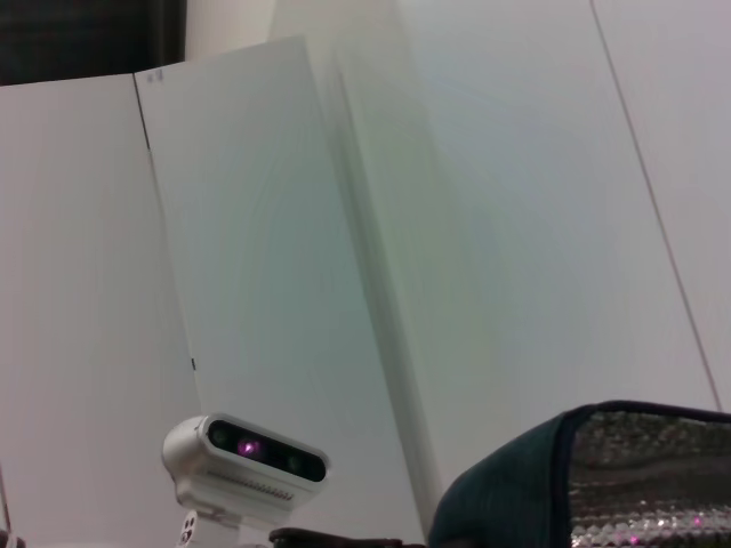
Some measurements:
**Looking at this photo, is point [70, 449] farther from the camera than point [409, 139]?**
yes

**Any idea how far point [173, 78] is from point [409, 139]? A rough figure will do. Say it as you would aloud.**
sixty-two centimetres

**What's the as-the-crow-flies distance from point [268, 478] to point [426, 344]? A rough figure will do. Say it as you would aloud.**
eighty-five centimetres

